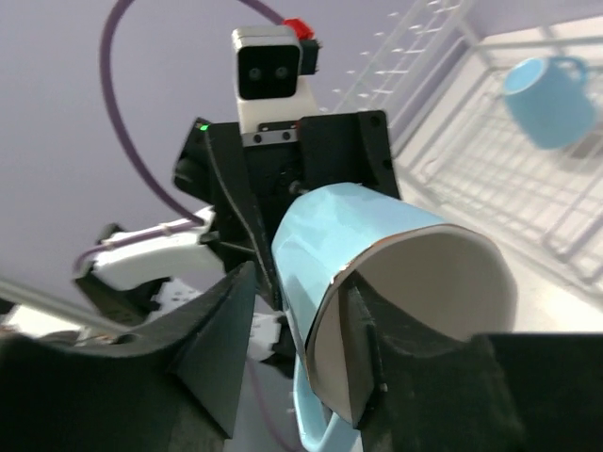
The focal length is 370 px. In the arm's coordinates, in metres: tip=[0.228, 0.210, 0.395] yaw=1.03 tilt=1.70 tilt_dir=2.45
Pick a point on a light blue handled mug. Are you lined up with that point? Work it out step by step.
Light blue handled mug: pixel (430, 266)
Where the gripper would land if lowered vertically: (295, 269)
Error right in the picture ≈ 0.035 m
Error up in the picture ≈ 0.001 m
Picture right, in the arm's axes = (cos(yaw), sin(yaw)) = (cos(1.03), sin(1.03)) = (0.515, 0.857)
Picture up, in the arm's axes = (-sin(yaw), cos(yaw)) = (-0.857, 0.515)
Move = error right * picture right + error up * picture up = 0.035 * (0.515, 0.857) + 0.001 * (-0.857, 0.515) = (0.017, 0.031) m
Goal = tip + move = (0.228, 0.210) + (0.017, 0.031) = (0.245, 0.241) m
Distance to move = sqrt(0.017^2 + 0.031^2) = 0.035 m
Lined up (within 0.02 m)? 0.035 >= 0.02, so no
